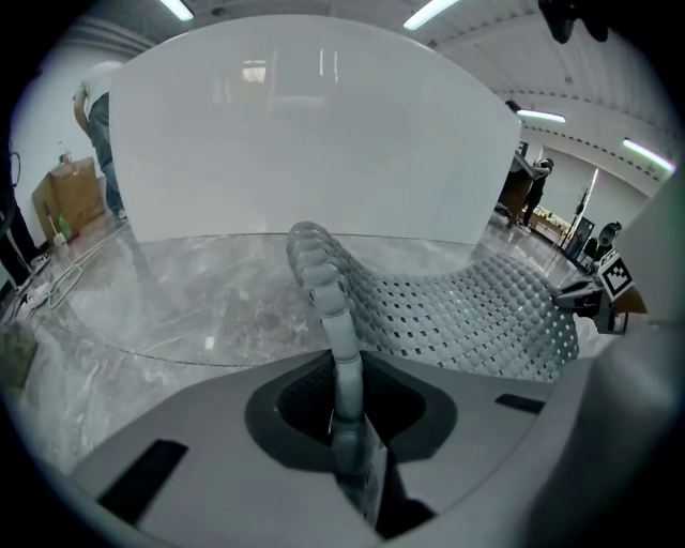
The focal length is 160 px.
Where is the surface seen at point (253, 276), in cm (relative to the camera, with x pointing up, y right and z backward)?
(-0.9, -17.7, -28.3)

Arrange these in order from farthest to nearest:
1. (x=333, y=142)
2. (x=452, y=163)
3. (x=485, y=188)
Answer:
1. (x=485, y=188)
2. (x=452, y=163)
3. (x=333, y=142)

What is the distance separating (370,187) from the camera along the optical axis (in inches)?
15.14

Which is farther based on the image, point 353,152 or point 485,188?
point 485,188

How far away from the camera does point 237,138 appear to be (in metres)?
0.245

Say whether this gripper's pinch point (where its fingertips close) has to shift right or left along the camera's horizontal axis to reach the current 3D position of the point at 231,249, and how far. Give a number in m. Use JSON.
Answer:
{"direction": "left", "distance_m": 0.274}

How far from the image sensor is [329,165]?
1.087 feet

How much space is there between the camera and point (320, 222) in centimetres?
41.9

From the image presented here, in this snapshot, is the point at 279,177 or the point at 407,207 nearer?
the point at 279,177

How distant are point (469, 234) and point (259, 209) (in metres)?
0.743

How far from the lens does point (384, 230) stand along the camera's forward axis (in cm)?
47.5

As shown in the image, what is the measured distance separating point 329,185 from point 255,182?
0.572 ft

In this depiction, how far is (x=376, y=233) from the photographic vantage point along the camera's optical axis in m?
0.478

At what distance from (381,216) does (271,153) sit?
32.3cm

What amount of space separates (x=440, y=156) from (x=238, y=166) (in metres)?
0.510

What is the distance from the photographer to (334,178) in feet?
1.158

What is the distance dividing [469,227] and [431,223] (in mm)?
206

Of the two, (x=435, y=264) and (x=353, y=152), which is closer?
(x=353, y=152)

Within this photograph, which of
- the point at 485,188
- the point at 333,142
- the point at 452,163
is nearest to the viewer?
the point at 333,142

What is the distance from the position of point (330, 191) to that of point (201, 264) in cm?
34.0

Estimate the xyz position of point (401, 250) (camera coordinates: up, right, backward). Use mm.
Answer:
(57, 152, -427)

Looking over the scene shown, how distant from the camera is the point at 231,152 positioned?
0.261m

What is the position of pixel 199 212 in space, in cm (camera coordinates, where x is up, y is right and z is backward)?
(15.3, -37.6, -31.8)

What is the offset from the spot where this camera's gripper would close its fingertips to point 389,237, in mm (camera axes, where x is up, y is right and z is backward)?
(159, 122, -365)

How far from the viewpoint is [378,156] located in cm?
33.6

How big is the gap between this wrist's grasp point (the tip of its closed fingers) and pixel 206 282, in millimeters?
312
